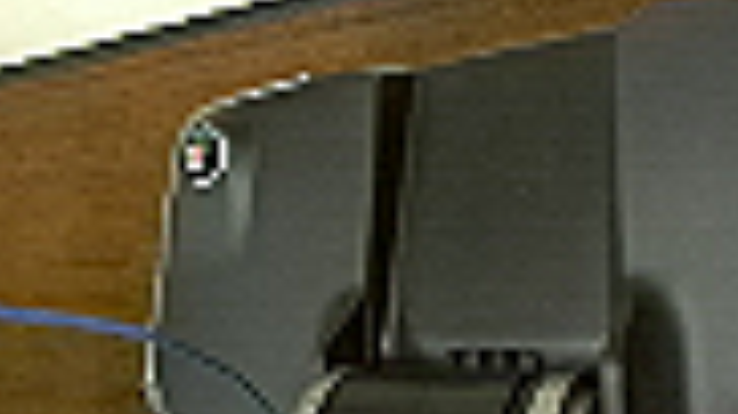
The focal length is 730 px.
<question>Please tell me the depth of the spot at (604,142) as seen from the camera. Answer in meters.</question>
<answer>Around 0.497 m.</answer>
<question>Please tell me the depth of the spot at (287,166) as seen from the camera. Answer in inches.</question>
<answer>24.4 in.</answer>
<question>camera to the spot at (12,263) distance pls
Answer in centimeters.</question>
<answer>Close to 115.2 cm.</answer>
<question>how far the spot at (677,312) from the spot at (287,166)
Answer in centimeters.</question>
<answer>Close to 33.7 cm.</answer>
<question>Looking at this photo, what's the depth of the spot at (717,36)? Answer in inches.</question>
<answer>Depth: 16.9 in.</answer>
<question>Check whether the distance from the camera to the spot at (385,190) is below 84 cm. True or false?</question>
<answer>true</answer>
